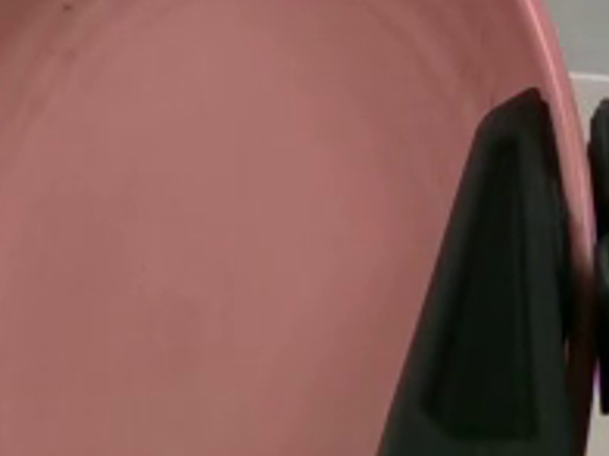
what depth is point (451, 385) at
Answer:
Roughly 8.4 centimetres.
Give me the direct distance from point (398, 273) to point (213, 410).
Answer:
It's about 4.3 centimetres.
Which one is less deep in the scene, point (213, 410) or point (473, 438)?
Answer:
Pretty sure it's point (473, 438).
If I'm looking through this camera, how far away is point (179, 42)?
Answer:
18.1 centimetres, roughly.
